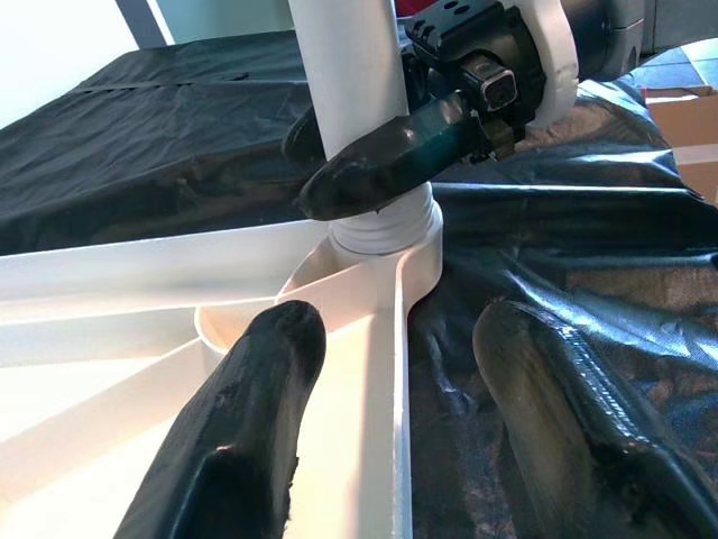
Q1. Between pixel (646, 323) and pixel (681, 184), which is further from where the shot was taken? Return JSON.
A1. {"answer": "pixel (681, 184)"}

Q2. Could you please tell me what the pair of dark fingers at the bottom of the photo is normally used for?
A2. Gripping and holding objects

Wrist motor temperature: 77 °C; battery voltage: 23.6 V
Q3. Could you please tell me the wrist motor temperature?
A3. The wrist motor temperature is 77 °C.

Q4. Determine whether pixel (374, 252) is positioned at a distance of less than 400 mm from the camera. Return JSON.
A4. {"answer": true}

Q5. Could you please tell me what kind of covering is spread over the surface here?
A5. Shiny black plastic sheeting

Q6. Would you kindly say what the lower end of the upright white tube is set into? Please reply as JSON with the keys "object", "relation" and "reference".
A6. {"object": "upright white tube", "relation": "in", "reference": "round socket at the corner of the white ribbed plastic piece"}

